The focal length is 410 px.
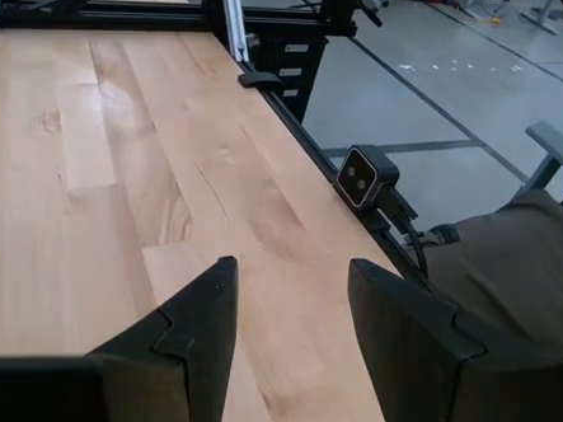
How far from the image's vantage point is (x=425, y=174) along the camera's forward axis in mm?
2047

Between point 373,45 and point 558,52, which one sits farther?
point 558,52

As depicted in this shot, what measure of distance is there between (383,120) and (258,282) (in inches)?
88.28

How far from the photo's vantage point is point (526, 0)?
5310 mm

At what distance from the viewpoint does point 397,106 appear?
256.8 centimetres

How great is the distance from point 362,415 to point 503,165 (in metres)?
2.352

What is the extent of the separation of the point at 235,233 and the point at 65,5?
452 mm

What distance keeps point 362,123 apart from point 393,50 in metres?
1.342

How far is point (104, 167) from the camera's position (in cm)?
37.0

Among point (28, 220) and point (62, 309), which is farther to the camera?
point (28, 220)

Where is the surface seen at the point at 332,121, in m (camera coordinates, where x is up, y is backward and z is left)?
(0.490, -2.267, -0.274)

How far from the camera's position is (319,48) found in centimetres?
76.6

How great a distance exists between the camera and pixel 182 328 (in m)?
0.068

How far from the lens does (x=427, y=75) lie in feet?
9.972

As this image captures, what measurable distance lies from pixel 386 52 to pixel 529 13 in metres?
3.096

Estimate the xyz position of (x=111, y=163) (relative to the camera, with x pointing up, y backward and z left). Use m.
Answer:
(0.044, -0.374, 0.159)

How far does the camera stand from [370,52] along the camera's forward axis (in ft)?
10.401

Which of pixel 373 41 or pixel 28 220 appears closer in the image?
pixel 28 220

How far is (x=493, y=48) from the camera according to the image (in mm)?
3842

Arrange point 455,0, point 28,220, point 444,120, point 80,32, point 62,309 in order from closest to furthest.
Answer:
point 62,309, point 28,220, point 80,32, point 444,120, point 455,0

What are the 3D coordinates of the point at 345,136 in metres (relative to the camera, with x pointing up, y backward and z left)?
(0.390, -2.176, -0.329)

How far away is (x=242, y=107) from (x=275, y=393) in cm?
34.7

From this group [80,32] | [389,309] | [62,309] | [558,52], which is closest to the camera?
[389,309]
